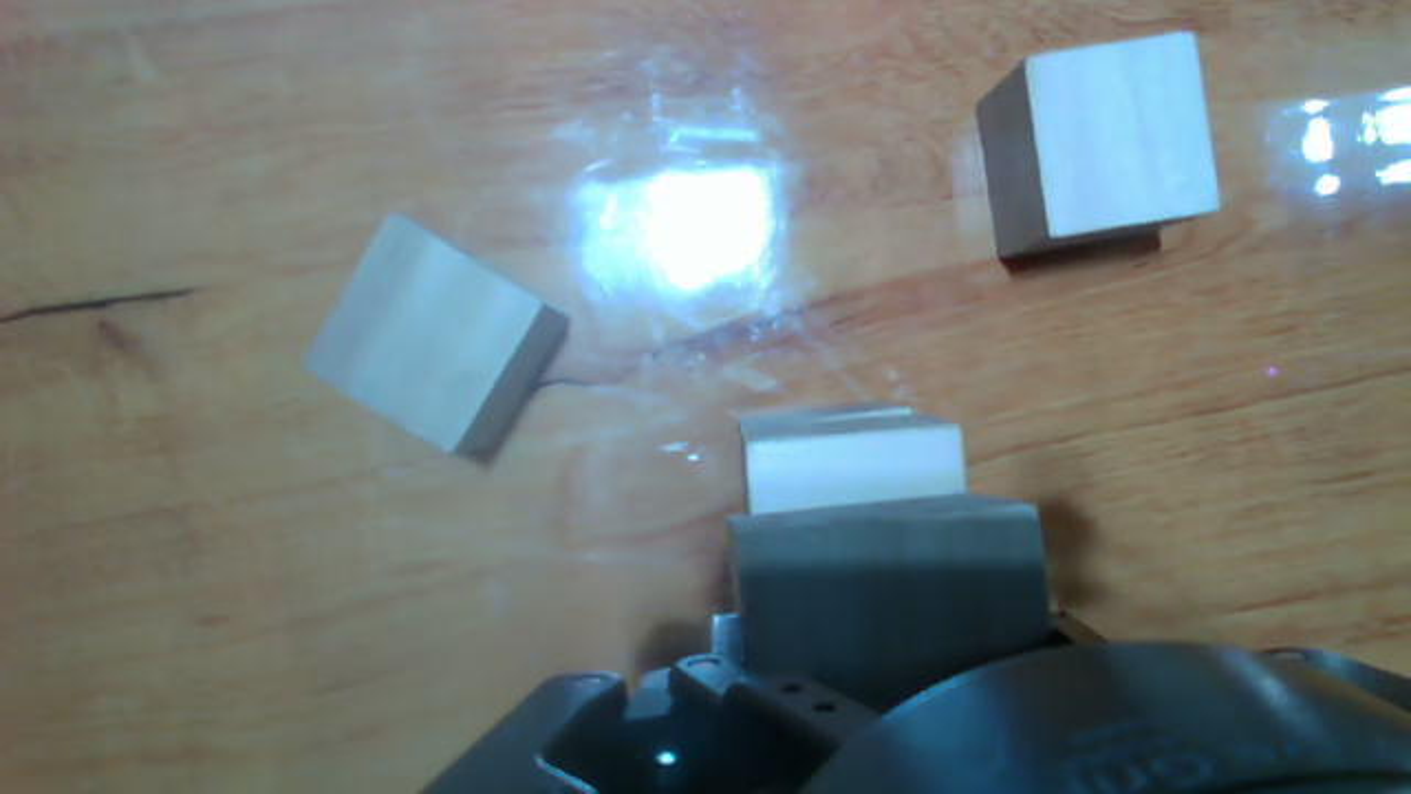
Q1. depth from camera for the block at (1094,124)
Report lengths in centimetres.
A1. 33.3 centimetres

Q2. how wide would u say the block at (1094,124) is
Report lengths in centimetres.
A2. 7.5 centimetres

